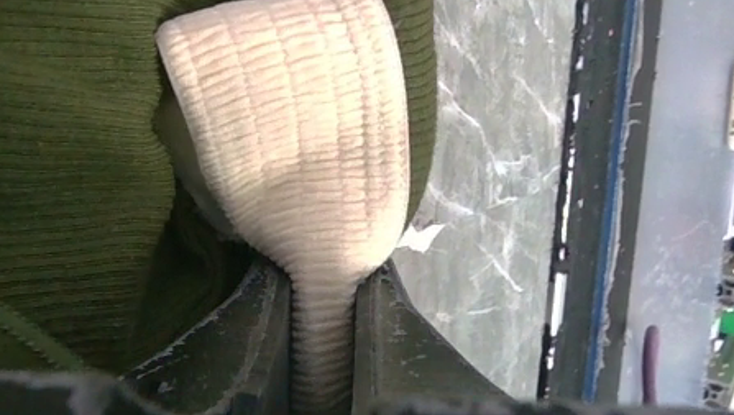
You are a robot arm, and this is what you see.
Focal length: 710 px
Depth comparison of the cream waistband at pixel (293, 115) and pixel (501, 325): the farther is pixel (501, 325).
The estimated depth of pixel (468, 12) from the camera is 22.1 centimeters.
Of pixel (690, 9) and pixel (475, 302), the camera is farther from pixel (690, 9).
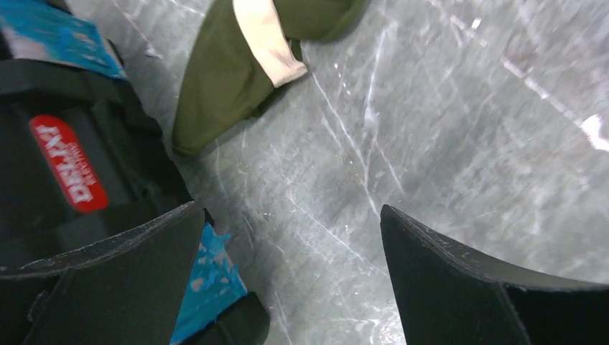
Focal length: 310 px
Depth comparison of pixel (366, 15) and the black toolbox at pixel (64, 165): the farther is pixel (366, 15).
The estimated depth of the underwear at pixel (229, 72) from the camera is 30.0 centimeters.
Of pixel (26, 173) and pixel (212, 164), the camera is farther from pixel (212, 164).
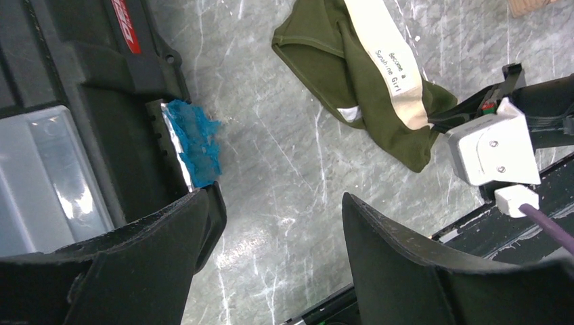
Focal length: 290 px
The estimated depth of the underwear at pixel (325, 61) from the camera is 34.9 centimeters.
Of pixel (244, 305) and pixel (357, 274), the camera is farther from pixel (244, 305).
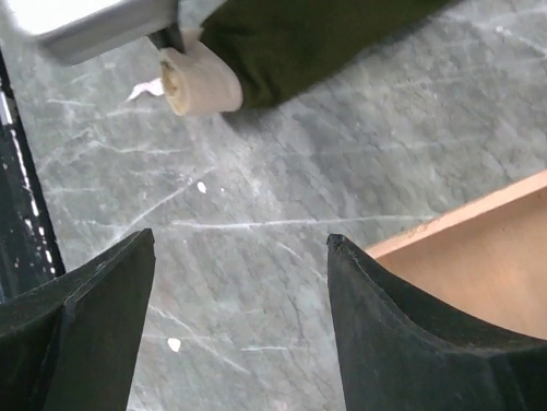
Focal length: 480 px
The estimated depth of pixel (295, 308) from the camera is 28.7 centimeters.
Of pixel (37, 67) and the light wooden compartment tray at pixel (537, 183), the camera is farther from pixel (37, 67).
